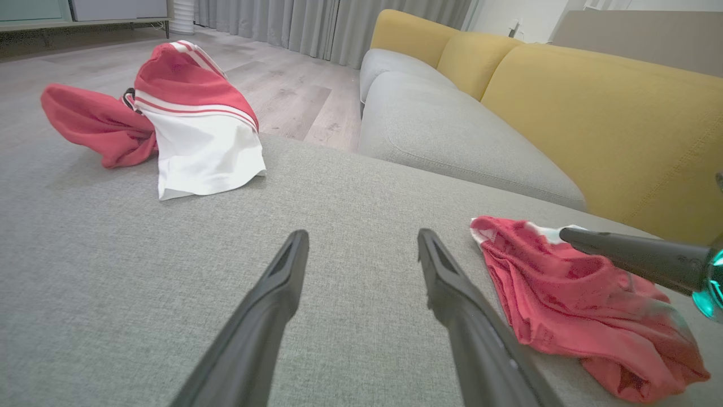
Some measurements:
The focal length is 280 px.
What's the distance from my viewpoint to the garment at (553, 288) (millimeters)? A rough figure will do. Tell me briefly. That's 213 mm.
Determine whether the surface at (551, 207) is located at a distance greater than 300 mm from the camera. Yes
What's the z-distance of the surface at (579, 174) from the camera (millimeters)? A rough figure will do. Tell me briefly. Close to 778 mm.
Order the surface at (641, 129) and the surface at (345, 134) by distance to the camera: which is closest? Tell me briefly. The surface at (641, 129) is closest.
